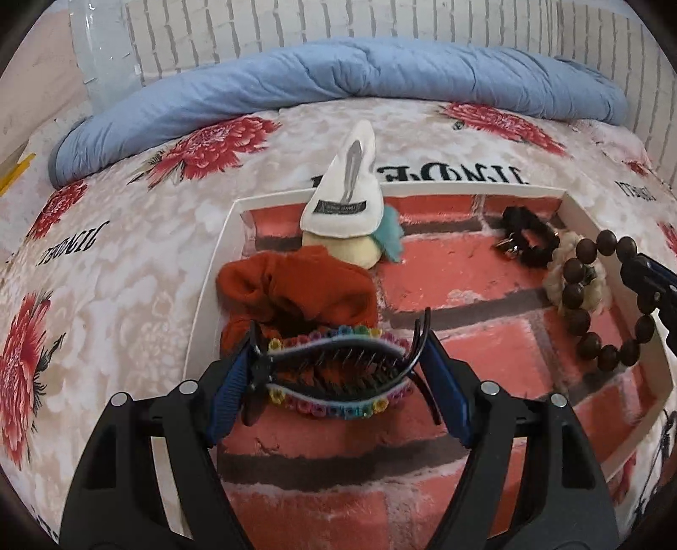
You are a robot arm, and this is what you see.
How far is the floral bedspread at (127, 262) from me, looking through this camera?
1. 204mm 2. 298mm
1
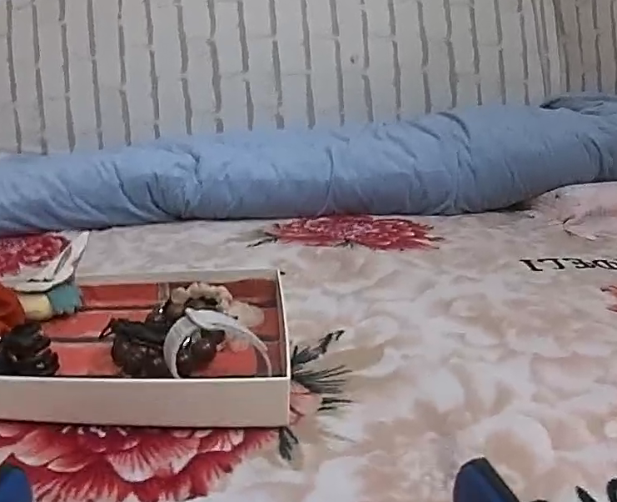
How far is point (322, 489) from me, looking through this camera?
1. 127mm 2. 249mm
2
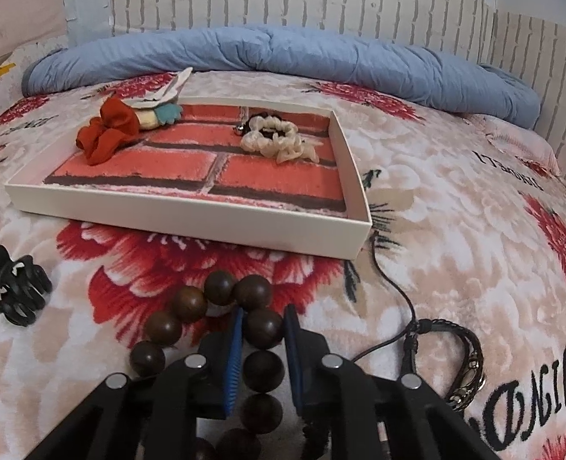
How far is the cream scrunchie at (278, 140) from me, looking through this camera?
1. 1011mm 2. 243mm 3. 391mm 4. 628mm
2
